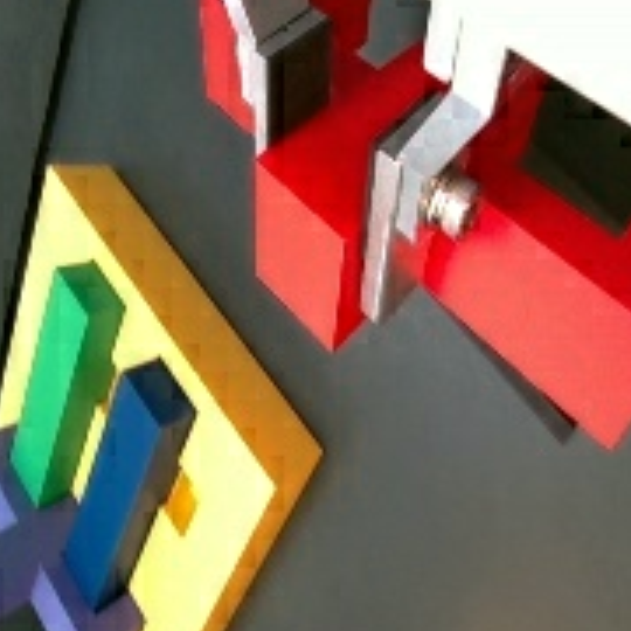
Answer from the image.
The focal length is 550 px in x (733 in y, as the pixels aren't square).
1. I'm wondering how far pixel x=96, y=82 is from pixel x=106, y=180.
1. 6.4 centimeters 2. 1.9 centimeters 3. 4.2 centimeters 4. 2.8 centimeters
1
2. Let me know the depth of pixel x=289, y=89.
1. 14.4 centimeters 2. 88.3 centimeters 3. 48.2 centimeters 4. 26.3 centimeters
1
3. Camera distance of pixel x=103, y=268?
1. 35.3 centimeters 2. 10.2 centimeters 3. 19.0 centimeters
1
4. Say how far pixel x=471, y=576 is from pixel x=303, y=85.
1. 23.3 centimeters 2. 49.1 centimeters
1
